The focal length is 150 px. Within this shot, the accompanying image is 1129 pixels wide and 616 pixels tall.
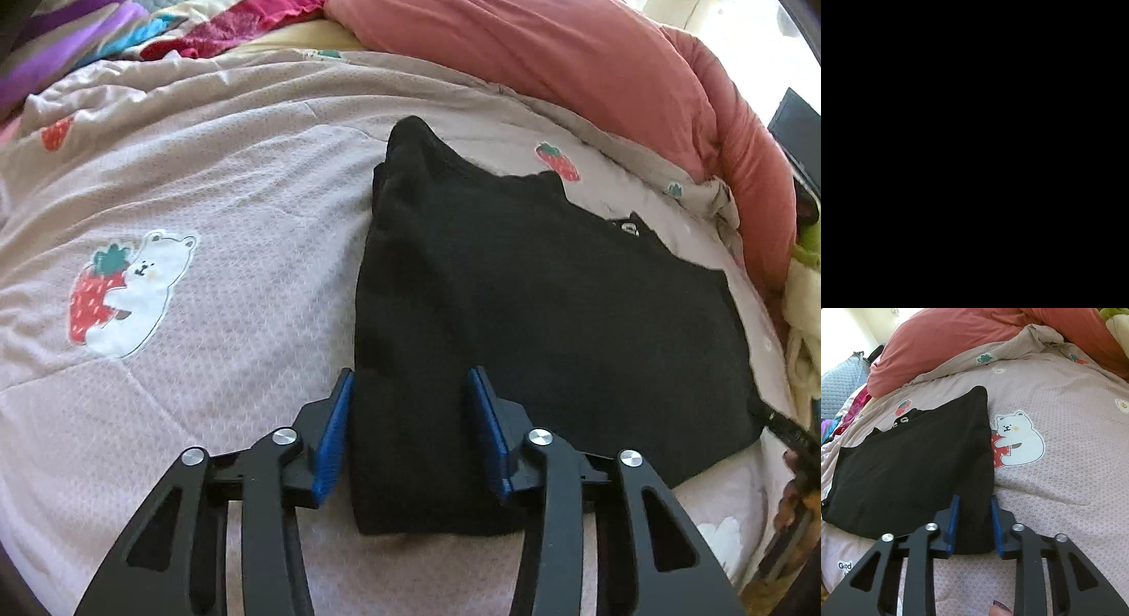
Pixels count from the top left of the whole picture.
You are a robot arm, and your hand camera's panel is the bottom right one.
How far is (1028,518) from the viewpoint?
0.107m

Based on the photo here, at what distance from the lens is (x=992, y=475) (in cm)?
13.3

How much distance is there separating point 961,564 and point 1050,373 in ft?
1.072

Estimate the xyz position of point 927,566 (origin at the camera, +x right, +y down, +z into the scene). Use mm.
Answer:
(-21, 46, 49)

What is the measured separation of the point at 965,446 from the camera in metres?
0.149

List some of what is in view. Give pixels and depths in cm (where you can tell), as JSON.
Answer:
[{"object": "pinkish-grey bed cover", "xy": [1082, 474], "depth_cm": 10.9}, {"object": "black garment", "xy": [909, 469], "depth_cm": 16.4}, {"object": "salmon-pink duvet", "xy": [940, 338]}]

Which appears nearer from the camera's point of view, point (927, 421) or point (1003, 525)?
point (1003, 525)

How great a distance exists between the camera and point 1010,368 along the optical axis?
0.915 ft

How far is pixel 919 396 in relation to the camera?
1.149 ft

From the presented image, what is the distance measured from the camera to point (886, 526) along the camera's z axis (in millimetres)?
128

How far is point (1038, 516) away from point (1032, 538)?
45mm

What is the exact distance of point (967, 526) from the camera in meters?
0.107

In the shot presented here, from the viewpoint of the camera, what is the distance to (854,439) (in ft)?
1.242

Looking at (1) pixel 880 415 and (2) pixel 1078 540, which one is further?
(1) pixel 880 415

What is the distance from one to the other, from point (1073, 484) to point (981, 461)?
3.56 inches

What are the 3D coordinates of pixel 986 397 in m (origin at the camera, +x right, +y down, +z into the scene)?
(0.017, -0.093, 0.195)

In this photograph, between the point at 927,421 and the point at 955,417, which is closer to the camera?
the point at 955,417

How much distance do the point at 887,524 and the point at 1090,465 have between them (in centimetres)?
22.3
